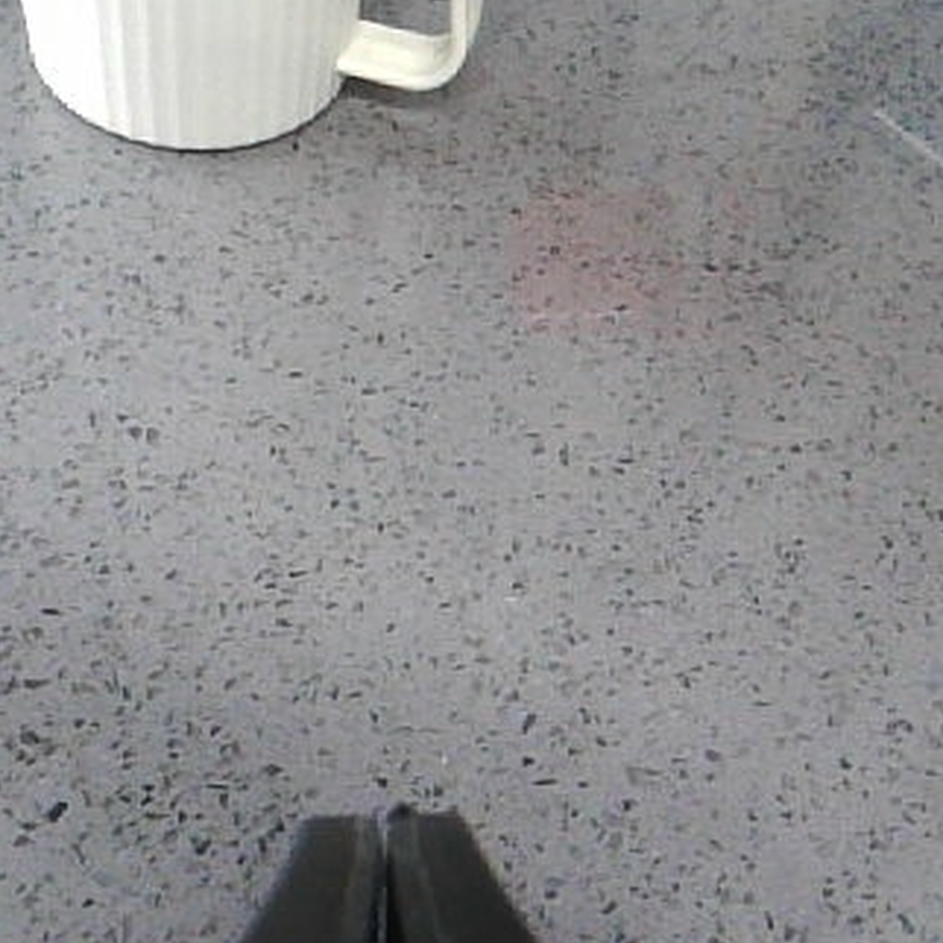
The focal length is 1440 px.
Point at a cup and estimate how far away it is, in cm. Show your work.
Position in the image: (188, 21)
Edge pixels: (27, 26), (475, 26)
Span in pixels = 475 - 27 = 448 px
Physical span ~ 9.8 cm
Depth = focal length * physical span / span in pixels = 1440 * 9.8 / 448 = 31.5 cm
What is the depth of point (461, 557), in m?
0.270
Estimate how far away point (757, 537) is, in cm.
28.0
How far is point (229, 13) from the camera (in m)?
0.298
